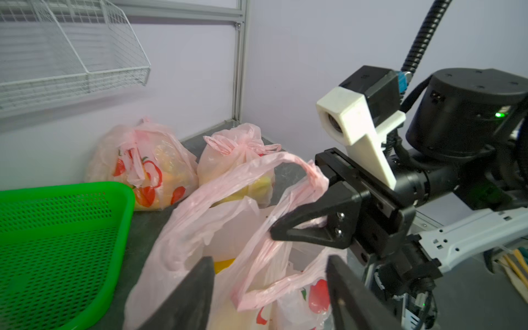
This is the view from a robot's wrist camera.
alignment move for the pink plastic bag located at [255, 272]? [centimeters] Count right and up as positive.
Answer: -0.9, -6.2
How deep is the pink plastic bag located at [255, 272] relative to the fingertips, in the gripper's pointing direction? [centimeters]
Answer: 4.0
